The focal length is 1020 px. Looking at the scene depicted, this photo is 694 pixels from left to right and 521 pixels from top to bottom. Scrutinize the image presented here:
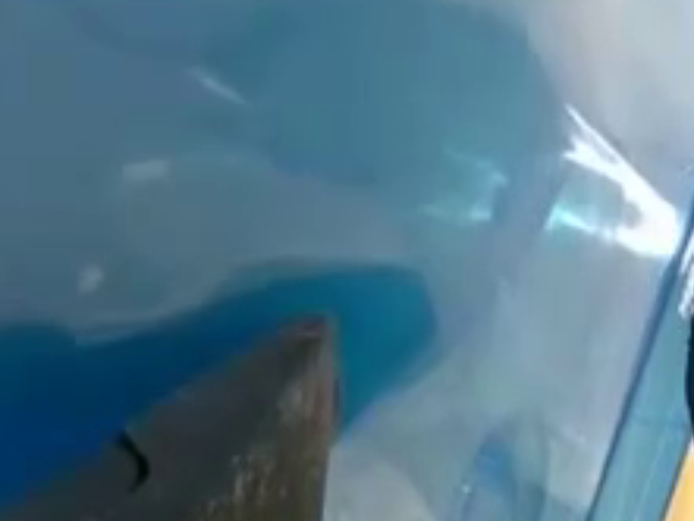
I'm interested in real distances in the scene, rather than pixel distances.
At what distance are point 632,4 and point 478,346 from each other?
0.191ft

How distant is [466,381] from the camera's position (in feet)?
0.449

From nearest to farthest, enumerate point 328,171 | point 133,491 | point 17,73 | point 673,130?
1. point 133,491
2. point 17,73
3. point 328,171
4. point 673,130

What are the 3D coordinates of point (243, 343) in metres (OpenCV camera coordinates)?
(-0.012, 0.009, 0.117)

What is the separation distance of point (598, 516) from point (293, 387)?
0.281 ft

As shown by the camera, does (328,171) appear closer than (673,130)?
Yes

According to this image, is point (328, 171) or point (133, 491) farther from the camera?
point (328, 171)

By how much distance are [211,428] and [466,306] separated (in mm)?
65

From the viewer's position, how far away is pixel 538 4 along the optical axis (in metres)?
0.140

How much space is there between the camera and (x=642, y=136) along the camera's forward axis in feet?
0.508

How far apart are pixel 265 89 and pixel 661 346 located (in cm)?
8.1

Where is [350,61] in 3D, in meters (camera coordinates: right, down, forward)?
(0.001, -0.024, 0.123)

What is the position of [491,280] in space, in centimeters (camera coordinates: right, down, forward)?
(2.0, 0.3, 13.8)

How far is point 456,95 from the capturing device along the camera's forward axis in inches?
5.22

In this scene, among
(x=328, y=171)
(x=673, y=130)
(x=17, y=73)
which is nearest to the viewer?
(x=17, y=73)

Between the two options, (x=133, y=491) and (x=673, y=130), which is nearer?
(x=133, y=491)

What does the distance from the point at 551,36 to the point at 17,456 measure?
0.291 ft

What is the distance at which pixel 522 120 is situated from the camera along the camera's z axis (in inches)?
5.50

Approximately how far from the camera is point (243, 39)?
0.114m

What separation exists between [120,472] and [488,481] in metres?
0.080

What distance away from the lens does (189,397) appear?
83 millimetres

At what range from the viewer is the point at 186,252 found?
0.369 ft

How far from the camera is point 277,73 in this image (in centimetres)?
11.7
